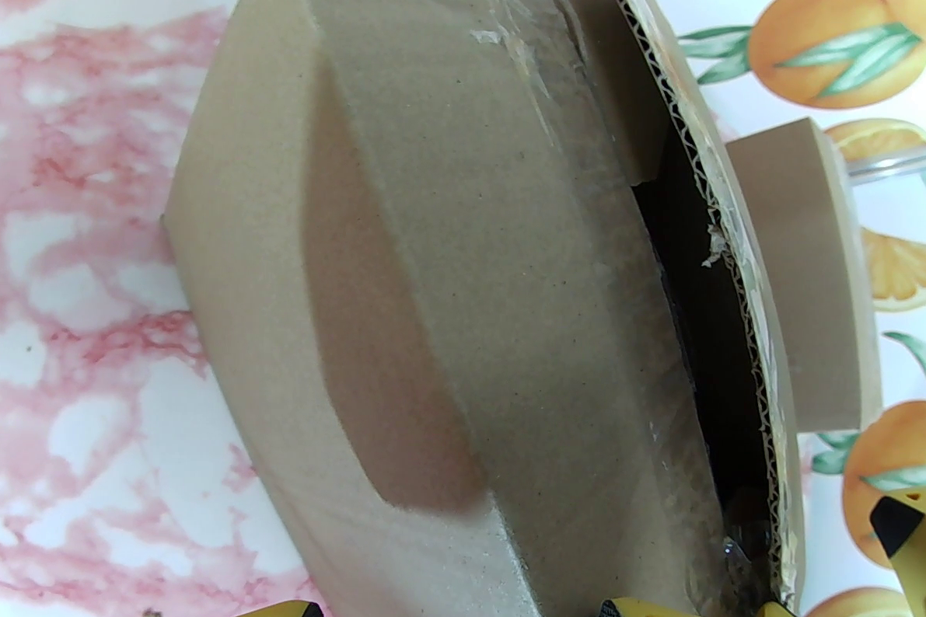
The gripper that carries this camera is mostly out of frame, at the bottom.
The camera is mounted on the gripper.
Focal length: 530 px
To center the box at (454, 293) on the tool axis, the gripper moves 1 cm right and 6 cm up.
